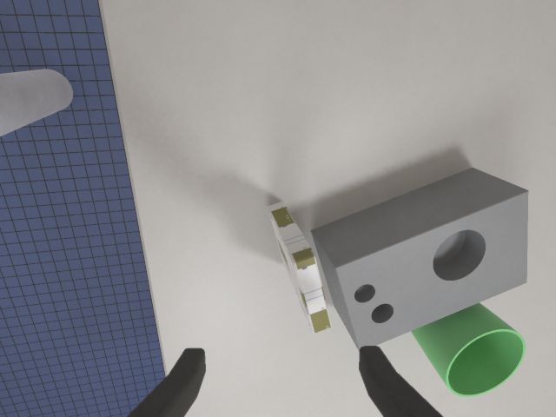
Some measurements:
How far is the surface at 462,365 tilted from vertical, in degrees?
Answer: 4
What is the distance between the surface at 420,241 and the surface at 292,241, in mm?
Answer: 83
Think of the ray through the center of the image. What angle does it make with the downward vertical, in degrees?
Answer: 26
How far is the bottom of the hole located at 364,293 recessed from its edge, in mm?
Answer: 9
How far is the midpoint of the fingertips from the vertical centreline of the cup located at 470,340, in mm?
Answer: 176
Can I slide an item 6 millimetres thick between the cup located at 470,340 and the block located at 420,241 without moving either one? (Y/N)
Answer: Y
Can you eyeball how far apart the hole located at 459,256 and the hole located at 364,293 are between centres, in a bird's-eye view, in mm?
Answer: 66
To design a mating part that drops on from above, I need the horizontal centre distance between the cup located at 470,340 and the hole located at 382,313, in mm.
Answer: 92
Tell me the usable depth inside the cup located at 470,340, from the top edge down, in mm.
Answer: 58
